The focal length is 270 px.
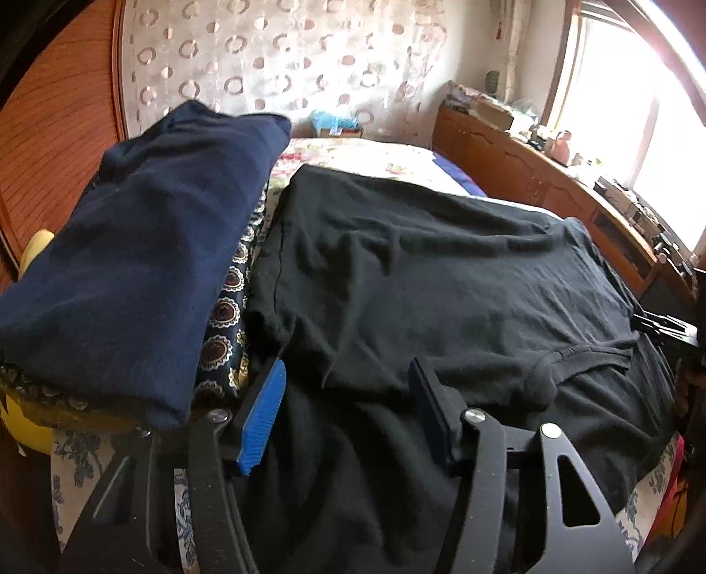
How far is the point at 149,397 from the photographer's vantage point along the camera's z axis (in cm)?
6.7

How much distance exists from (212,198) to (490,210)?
0.298 m

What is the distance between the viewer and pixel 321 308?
15.5 centimetres

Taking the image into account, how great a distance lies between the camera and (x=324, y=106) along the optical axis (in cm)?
155.2

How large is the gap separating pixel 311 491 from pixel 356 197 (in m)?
0.230

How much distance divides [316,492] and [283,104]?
198.9cm

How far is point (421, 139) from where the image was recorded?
187.4cm

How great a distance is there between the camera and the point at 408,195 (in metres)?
0.268

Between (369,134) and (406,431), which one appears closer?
(406,431)

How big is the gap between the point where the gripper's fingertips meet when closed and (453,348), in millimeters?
70

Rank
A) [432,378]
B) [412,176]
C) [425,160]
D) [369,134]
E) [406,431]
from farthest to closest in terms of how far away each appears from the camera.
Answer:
1. [369,134]
2. [425,160]
3. [412,176]
4. [406,431]
5. [432,378]

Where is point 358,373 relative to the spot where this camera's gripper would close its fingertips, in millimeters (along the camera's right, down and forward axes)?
(6, 3, 3)

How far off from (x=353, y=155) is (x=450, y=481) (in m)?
1.216

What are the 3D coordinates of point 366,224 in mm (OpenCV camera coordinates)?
(17, -60, 217)

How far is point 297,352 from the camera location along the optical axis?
134mm

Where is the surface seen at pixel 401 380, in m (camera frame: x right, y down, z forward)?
(0.028, 0.042, 0.133)

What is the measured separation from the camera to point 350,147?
1.161m

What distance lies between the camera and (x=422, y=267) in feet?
0.672

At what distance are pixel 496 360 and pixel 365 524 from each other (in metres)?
0.119

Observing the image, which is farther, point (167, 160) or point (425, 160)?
point (425, 160)

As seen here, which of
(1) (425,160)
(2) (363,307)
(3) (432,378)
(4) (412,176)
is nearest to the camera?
(3) (432,378)

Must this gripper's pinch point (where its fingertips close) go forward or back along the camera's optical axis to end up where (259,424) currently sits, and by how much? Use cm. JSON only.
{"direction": "back", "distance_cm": 5.2}

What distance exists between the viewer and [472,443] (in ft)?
0.213

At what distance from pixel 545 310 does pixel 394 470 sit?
19.3 centimetres

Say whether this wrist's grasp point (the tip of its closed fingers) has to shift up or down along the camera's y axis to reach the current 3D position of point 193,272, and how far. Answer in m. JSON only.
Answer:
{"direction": "up", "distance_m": 0.045}

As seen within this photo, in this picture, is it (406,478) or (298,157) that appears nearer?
(406,478)

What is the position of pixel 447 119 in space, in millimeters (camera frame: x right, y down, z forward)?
(775, -1364, 1655)
